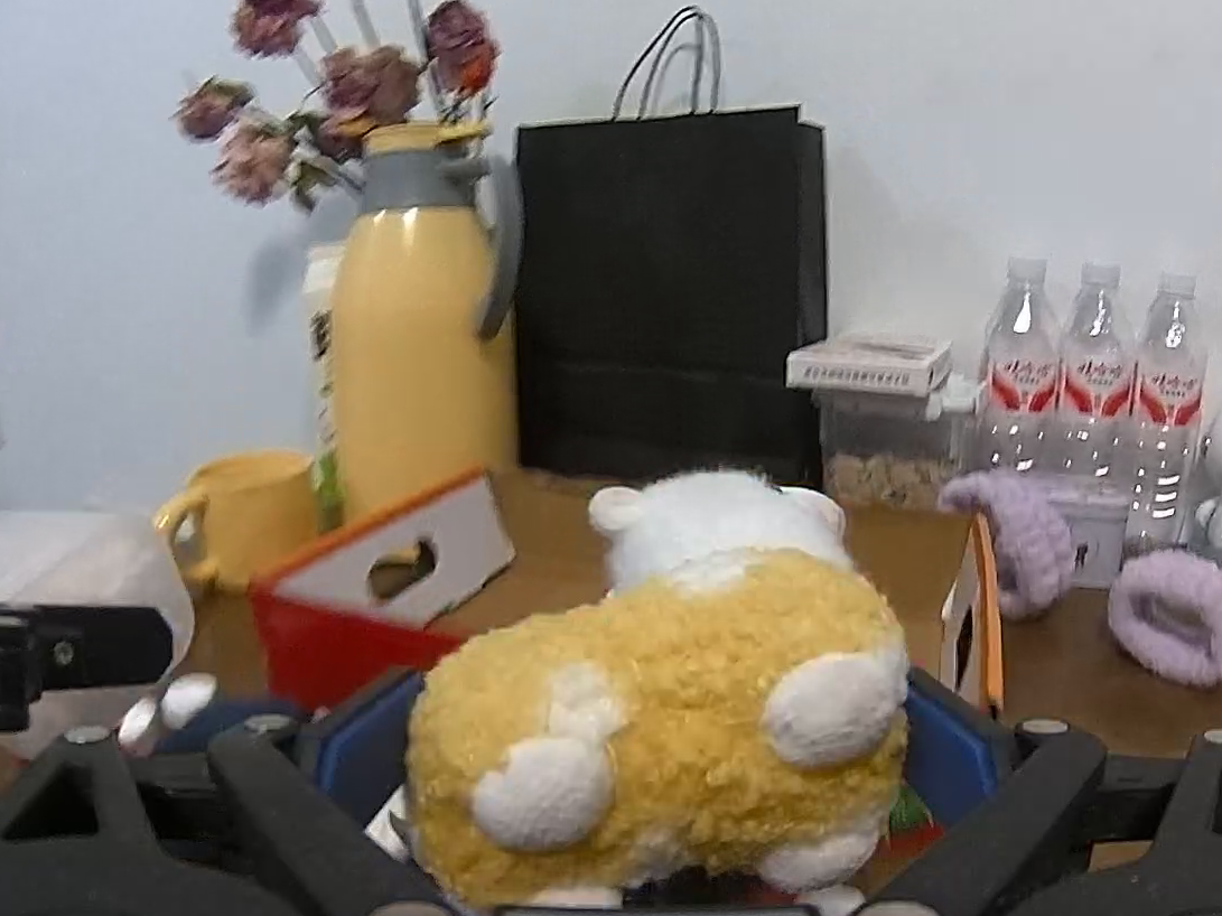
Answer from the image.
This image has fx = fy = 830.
the yellow-and-white plush toy animal width, estimated: 72 mm.
closer: the yellow jug at column 422, row 293 or the yellow-and-white plush toy animal: The yellow-and-white plush toy animal.
line length the yellow jug at column 422, row 293 to the yellow-and-white plush toy animal at column 715, row 719: 480 mm.
